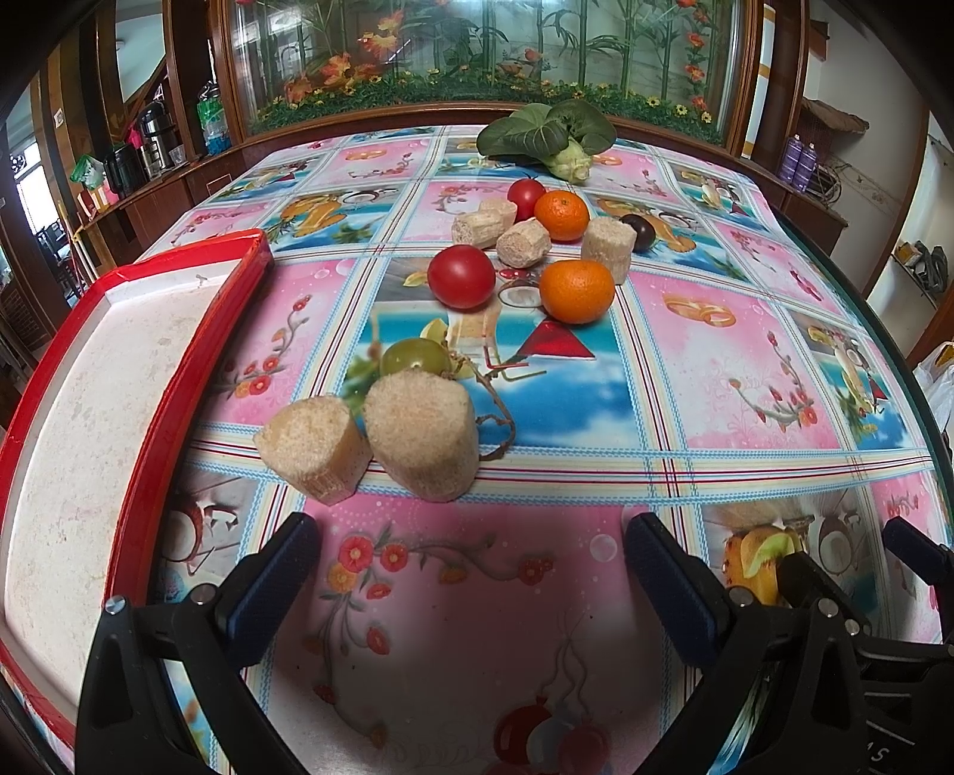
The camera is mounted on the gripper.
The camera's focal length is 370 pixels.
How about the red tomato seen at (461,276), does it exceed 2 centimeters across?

Yes

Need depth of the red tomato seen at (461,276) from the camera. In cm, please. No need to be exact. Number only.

16

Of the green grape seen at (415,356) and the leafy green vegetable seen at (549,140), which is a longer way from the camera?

leafy green vegetable

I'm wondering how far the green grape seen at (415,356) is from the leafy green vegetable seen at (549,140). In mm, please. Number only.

296

